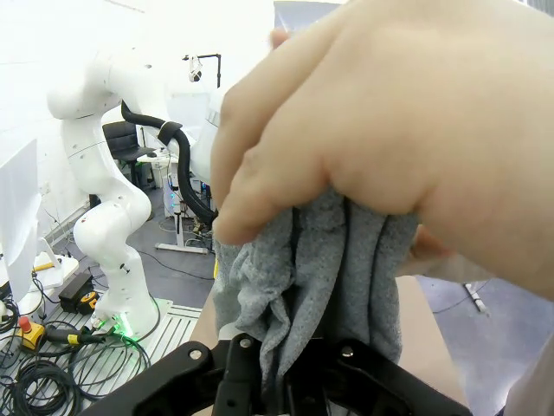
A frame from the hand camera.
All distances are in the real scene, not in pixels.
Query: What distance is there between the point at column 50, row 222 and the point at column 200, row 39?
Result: Close to 2.86m.
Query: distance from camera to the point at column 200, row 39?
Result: It's about 3.55m away.
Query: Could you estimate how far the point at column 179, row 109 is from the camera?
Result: Around 2.52m.
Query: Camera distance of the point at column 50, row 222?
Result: Roughly 2.55m from the viewpoint.
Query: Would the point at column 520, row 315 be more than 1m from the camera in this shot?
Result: Yes.
